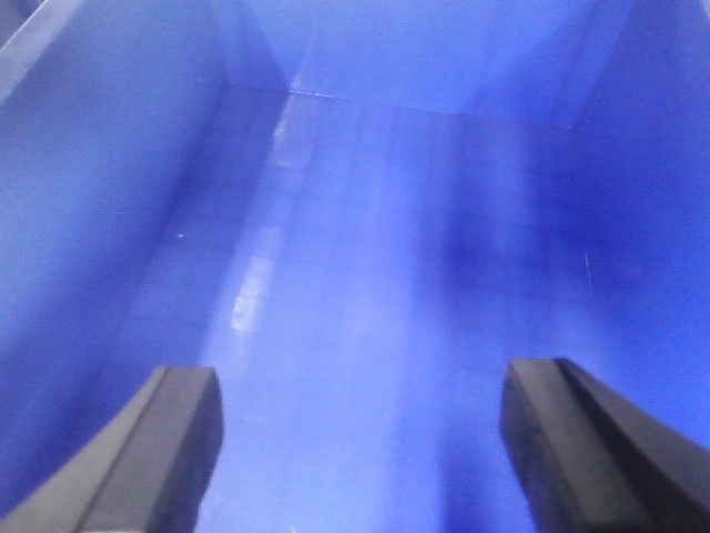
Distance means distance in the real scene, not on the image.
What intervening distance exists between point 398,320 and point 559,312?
0.364 feet

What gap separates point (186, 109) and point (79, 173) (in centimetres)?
14.0

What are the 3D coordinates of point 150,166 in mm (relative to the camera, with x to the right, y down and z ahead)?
(-133, -54, 364)

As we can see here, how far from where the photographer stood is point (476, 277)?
0.393 meters

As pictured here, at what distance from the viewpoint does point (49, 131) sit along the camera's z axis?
0.852 ft

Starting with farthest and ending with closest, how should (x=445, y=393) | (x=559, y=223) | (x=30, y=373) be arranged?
(x=559, y=223)
(x=445, y=393)
(x=30, y=373)

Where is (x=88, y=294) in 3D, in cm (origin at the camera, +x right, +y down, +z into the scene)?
(-14.9, 2.6, 31.2)

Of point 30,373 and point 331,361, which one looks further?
point 331,361

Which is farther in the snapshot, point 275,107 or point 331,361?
point 275,107

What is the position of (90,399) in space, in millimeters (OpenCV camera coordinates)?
(-154, 88, 326)

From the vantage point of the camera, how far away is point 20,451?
273 millimetres

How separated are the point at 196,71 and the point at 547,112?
11.14 inches

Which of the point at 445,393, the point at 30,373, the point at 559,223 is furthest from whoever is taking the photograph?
the point at 559,223

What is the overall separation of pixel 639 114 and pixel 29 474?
0.410 meters

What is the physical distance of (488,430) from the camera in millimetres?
325

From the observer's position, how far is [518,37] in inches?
16.29

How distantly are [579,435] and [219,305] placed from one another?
1.008ft

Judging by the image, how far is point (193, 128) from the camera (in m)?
0.426

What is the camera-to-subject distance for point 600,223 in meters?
0.394

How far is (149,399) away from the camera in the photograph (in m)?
0.097

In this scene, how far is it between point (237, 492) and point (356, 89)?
0.324m

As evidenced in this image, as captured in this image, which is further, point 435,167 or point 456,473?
point 435,167

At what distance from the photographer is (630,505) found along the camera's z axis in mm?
74
